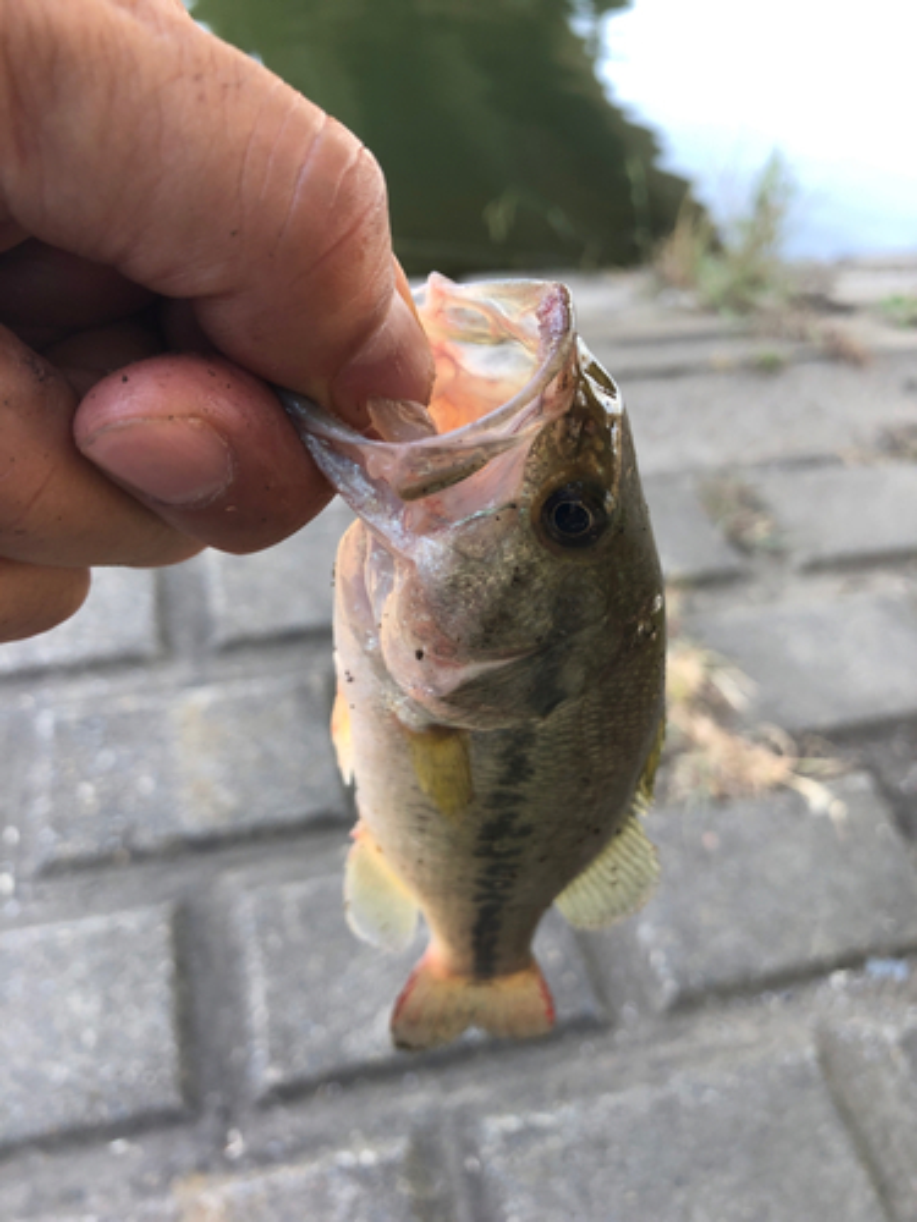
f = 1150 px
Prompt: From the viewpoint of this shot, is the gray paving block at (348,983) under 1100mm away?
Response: Yes

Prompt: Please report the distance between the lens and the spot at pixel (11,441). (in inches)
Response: 12in

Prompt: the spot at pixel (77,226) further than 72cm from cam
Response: No

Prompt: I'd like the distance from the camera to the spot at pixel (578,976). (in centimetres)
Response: 59cm

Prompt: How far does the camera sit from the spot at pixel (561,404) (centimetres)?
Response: 34cm

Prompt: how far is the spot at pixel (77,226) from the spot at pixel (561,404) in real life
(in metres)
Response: 0.14m

